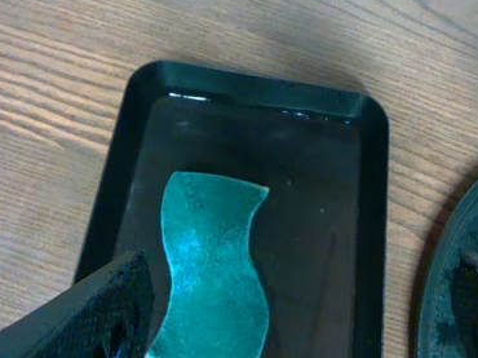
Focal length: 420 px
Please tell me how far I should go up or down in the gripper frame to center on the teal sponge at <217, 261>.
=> Move the gripper 4.8 inches down.
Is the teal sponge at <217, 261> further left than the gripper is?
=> Yep.
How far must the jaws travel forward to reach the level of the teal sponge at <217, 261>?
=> Something like 5.1 inches.
